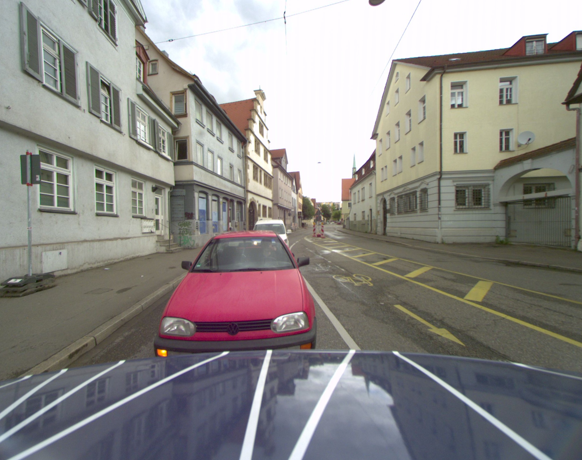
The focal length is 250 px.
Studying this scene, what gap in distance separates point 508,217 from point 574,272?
906cm

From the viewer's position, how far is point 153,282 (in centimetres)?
639

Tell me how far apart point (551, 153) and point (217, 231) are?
18.7m

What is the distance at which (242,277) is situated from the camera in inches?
134

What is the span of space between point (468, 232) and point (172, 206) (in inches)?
717

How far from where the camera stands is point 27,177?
4.60m

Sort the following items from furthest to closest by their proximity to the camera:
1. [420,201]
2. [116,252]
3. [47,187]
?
[420,201], [116,252], [47,187]

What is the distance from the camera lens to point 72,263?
21.3ft

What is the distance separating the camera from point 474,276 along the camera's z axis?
7821mm

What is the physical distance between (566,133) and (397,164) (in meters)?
9.78

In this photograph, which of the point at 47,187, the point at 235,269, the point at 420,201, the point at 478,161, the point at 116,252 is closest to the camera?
the point at 235,269

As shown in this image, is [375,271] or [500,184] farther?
[500,184]

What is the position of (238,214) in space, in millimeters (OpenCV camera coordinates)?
(-5047, -1470, 22279)

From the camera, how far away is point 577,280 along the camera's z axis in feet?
25.2

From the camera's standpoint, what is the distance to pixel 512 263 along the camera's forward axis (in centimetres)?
1013

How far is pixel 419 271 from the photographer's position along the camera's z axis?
8339 millimetres

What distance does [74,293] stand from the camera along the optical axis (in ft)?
17.1

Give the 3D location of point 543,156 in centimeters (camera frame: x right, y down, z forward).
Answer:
(1223, -362, 1319)

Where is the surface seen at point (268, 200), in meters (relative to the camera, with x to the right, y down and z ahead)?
(-3.14, -3.85, 31.83)

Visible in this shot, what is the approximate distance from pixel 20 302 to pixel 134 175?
251 inches

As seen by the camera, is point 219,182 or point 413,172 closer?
point 219,182

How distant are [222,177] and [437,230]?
49.6 ft
